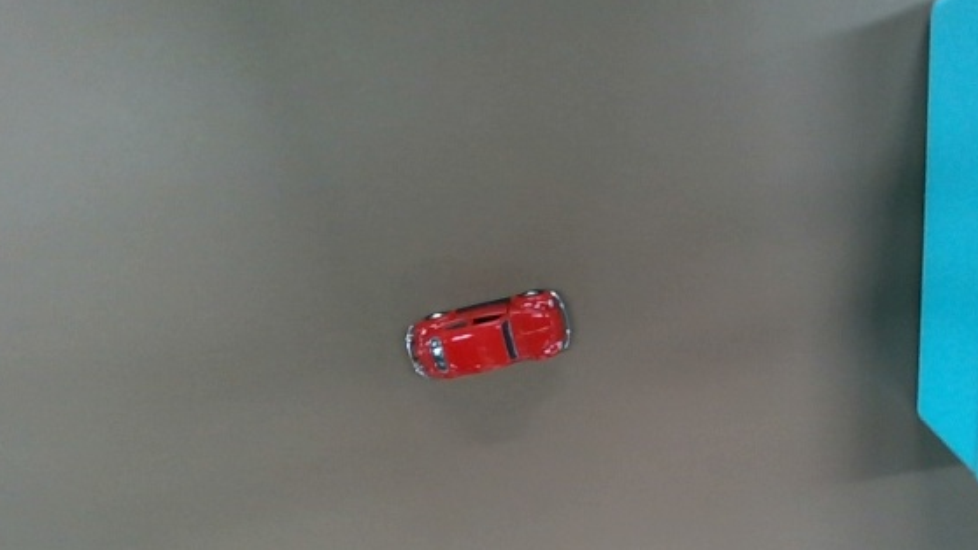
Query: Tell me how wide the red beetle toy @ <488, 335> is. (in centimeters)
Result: It's about 4.5 centimeters across.
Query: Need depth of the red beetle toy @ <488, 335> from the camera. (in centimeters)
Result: 44.8 centimeters.
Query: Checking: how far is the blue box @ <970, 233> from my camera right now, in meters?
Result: 0.410 meters from the camera.
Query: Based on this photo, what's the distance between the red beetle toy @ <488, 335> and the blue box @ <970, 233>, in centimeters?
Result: Best guess: 30.6 centimeters.
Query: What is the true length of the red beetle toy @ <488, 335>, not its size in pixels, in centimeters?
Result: I'd put the red beetle toy @ <488, 335> at 11.2 centimeters.
